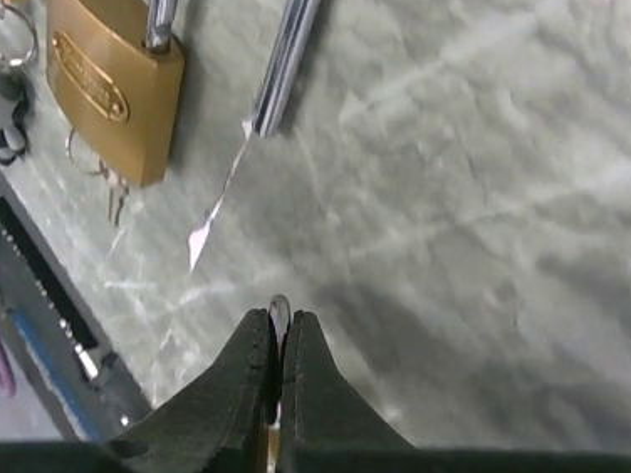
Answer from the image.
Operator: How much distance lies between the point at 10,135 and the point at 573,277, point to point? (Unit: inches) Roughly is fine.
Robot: 10 inches.
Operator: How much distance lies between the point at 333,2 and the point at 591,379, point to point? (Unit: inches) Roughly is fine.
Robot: 3 inches.
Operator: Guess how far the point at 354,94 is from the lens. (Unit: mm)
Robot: 138 millimetres.
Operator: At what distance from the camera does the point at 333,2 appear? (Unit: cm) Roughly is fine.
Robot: 13 centimetres.
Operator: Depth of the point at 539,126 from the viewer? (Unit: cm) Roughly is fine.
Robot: 11 centimetres.
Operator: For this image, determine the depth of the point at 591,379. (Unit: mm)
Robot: 120 millimetres.
